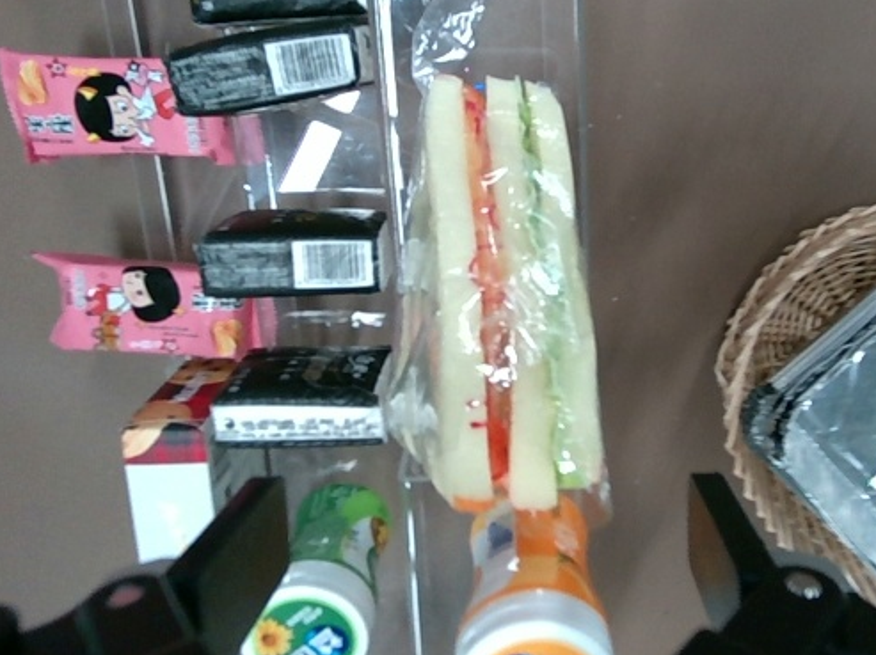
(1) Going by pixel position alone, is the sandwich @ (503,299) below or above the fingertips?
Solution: Above
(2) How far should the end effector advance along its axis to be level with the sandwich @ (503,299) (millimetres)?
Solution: Approx. 52 mm
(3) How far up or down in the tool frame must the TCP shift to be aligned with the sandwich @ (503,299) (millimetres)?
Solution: Up: 31 mm
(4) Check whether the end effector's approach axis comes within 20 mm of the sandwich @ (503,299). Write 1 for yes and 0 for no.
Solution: 0
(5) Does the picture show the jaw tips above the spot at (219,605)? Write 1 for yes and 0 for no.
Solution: 1
